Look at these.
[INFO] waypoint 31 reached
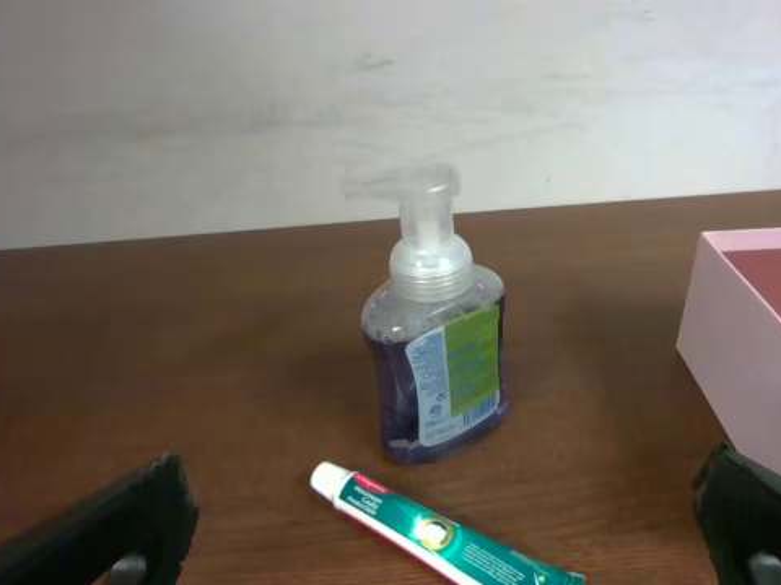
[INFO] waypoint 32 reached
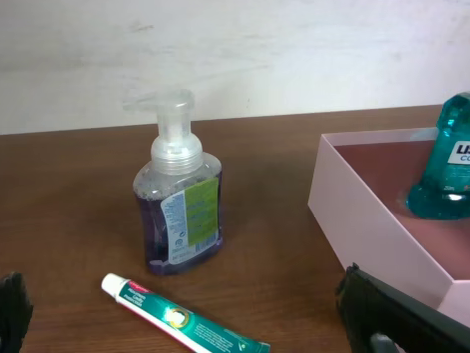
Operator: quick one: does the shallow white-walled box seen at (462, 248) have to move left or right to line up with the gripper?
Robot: left
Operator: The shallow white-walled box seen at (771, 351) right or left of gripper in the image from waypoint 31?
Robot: right
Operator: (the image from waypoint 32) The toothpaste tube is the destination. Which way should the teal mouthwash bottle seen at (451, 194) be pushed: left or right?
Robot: left
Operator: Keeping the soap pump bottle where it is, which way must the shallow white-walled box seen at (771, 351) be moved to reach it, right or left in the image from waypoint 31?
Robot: left
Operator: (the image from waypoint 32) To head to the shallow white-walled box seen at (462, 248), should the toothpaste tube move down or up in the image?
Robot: up
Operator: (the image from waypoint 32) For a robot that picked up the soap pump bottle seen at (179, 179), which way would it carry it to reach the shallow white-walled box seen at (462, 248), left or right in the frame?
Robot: right
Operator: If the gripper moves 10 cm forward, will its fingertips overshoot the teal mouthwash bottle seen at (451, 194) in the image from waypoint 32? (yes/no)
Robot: no
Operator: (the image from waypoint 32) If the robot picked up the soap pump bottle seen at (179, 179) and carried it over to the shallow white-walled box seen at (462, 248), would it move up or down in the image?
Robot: down
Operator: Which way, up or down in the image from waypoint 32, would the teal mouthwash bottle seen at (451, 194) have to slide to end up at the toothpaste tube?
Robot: down
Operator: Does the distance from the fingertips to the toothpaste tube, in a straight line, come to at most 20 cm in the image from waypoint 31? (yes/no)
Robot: yes
